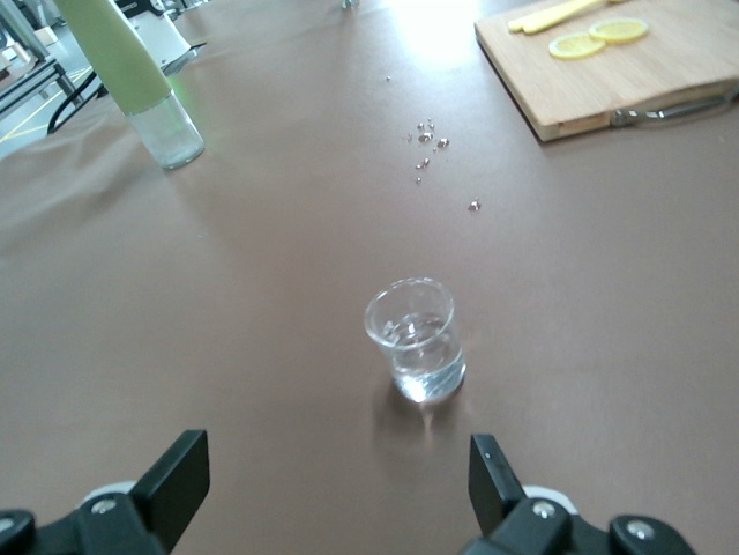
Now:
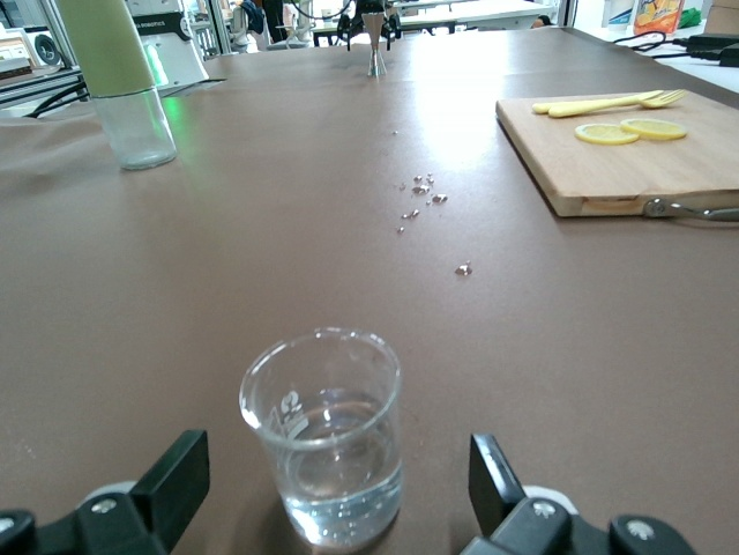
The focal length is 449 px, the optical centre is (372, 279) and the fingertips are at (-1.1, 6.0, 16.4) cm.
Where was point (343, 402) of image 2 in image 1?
[417, 321]
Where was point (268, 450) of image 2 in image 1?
[385, 352]
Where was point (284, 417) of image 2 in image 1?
[387, 335]
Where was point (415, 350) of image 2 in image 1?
[452, 276]
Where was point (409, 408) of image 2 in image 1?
[458, 315]
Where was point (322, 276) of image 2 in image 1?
[370, 234]
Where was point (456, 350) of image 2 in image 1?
[480, 270]
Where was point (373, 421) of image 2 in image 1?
[441, 330]
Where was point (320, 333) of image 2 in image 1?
[396, 285]
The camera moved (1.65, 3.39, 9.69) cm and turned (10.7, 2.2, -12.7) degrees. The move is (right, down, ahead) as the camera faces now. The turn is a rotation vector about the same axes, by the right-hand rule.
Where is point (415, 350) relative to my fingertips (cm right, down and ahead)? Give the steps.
Match in image 1: (452, 276)
Lens distortion: small
With the camera's turn undone = (452, 276) rotated by (-10.7, -2.2, 12.7) degrees = (425, 376)
Shift in y = 376 − 350 = 26 px
Pixels from centre = 376 − 279 = 97 px
Depth = (focal length × move down − pixels from centre × move ahead) / shift = (449 × 3.39 − 97 × 9.69) / 26 = (1522.11 − 939.93) / 26 = 582.18 / 26 = 22.4 cm
Right of the camera = (x − centre x) × depth / focal length = (415 − 372) × 22.4 / 449 = 2.1 cm
Down from the camera = (y − centre y) × depth / focal length = (350 − 279) × 22.4 / 449 = 3.5 cm
From the fingertips = (right, down, depth) − fingertips = (2.1, 3.5, 22.4) − (-1.1, 6.0, 16.4) = (3.2, -2.5, 6.0) cm
Between the fingers? no
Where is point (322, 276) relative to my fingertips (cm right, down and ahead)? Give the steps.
Match in image 1: (370, 234)
Lens distortion: small
With the camera's turn undone = (370, 234) rotated by (-10.7, -2.2, 12.7) degrees = (354, 316)
Shift in y = 316 − 276 = 40 px
Pixels from centre = 316 − 279 = 37 px
Depth = (focal length × move down − pixels from centre × move ahead) / shift = (449 × 3.39 − 37 × 9.69) / 40 = (1522.11 − 358.53) / 40 = 1163.58 / 40 = 29.1 cm
Right of the camera = (x − centre x) × depth / focal length = (322 − 372) × 29.1 / 449 = -3.2 cm
Down from the camera = (y − centre y) × depth / focal length = (276 − 279) × 29.1 / 449 = -0.2 cm
From the fingertips = (right, down, depth) − fingertips = (-3.2, -0.2, 29.1) − (-1.1, 6.0, 16.4) = (-2.1, -6.2, 12.7) cm
Between the fingers? no
